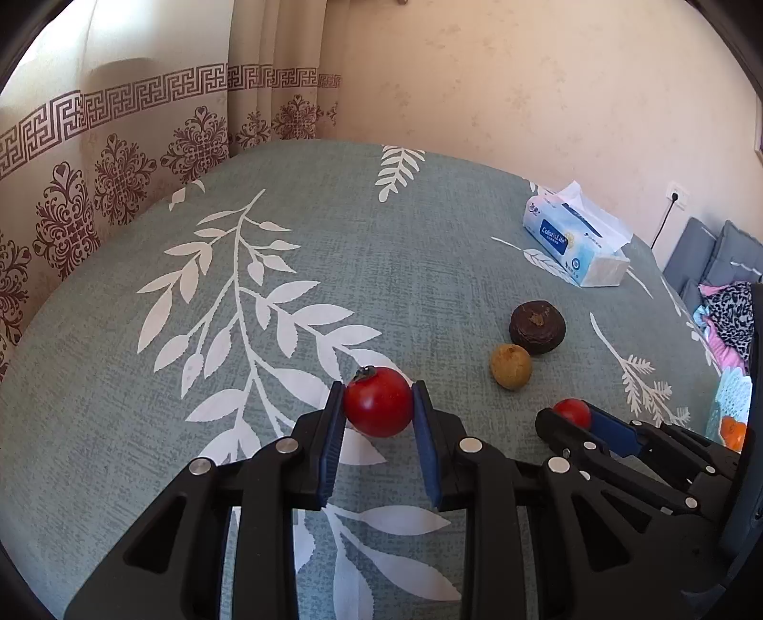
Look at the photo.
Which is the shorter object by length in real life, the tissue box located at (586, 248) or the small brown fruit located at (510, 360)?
small brown fruit
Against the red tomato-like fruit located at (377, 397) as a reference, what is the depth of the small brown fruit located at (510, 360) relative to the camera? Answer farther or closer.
farther
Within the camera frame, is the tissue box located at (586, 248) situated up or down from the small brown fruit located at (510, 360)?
up
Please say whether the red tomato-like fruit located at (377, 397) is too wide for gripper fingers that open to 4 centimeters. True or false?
false
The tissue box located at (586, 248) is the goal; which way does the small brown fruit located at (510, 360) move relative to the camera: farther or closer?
farther
